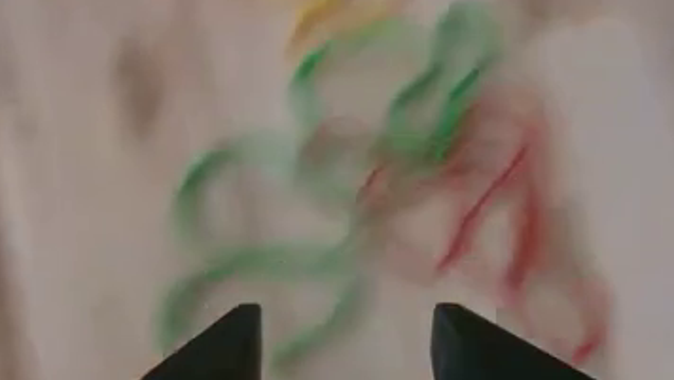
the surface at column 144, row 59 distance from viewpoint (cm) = 25.3
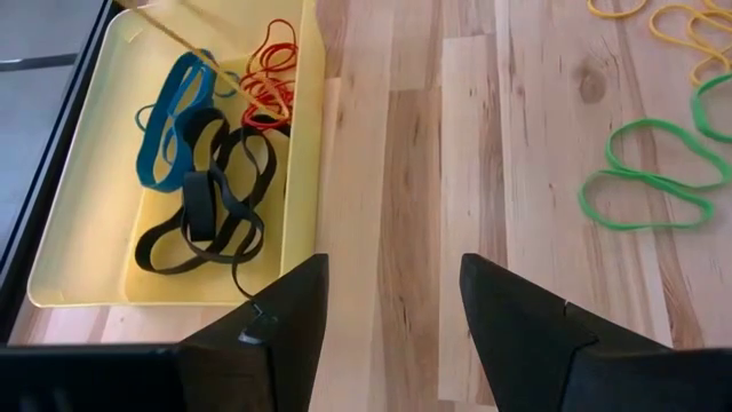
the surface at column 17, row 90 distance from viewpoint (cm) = 190.6
